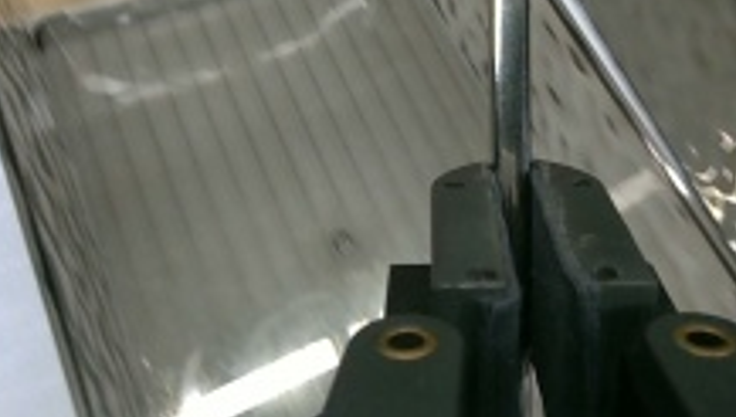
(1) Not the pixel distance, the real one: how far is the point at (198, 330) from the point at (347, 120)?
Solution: Measured in 3D, the distance from the point at (198, 330) to the point at (347, 120) is 0.09 m.
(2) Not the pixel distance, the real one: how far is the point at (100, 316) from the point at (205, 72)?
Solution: Measured in 3D, the distance from the point at (100, 316) to the point at (205, 72) is 0.11 m.
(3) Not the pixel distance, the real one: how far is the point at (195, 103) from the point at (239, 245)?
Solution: Measured in 3D, the distance from the point at (195, 103) to the point at (239, 245) is 0.06 m.
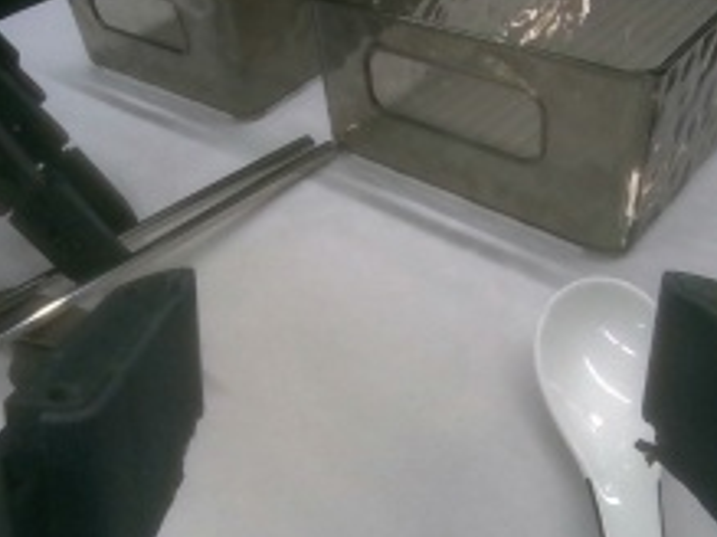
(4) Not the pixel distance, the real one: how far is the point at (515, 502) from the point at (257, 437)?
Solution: Measured in 3D, the distance from the point at (515, 502) to the point at (257, 437) is 0.08 m.
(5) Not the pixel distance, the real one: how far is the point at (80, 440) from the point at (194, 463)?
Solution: Measured in 3D, the distance from the point at (80, 440) to the point at (194, 463) is 0.16 m.
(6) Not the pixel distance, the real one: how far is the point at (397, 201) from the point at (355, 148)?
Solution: Measured in 3D, the distance from the point at (397, 201) to the point at (355, 148) is 0.04 m.
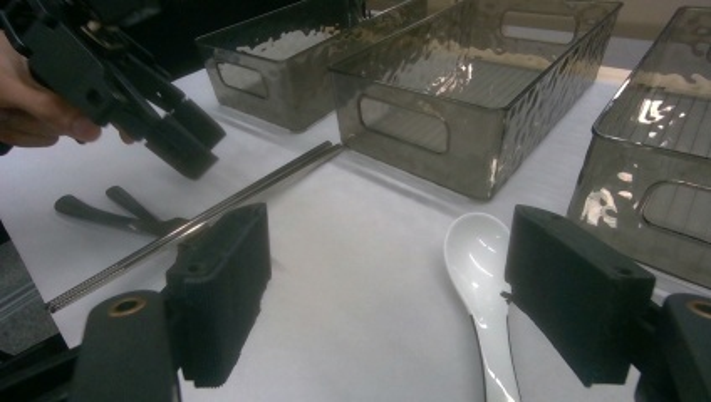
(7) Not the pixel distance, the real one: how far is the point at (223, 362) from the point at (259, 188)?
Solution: Measured in 3D, the distance from the point at (223, 362) to the point at (259, 188) is 0.24 m.
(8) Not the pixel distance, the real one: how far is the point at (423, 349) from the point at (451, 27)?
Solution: Measured in 3D, the distance from the point at (423, 349) to the point at (451, 27) is 0.37 m.
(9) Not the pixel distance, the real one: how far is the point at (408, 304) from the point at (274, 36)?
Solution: Measured in 3D, the distance from the point at (408, 304) to the point at (274, 36) is 0.41 m.
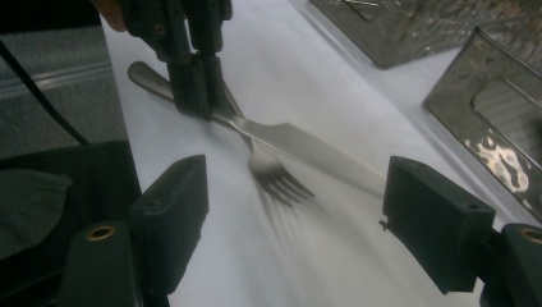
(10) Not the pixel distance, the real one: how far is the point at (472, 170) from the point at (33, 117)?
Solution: Measured in 3D, the distance from the point at (472, 170) to the point at (33, 117) is 1.29 m.
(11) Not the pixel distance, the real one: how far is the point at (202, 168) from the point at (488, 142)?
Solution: Measured in 3D, the distance from the point at (202, 168) to the point at (488, 142) is 0.23 m.
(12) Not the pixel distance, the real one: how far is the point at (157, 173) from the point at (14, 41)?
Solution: Measured in 3D, the distance from the point at (157, 173) to the point at (14, 41) is 1.48 m.
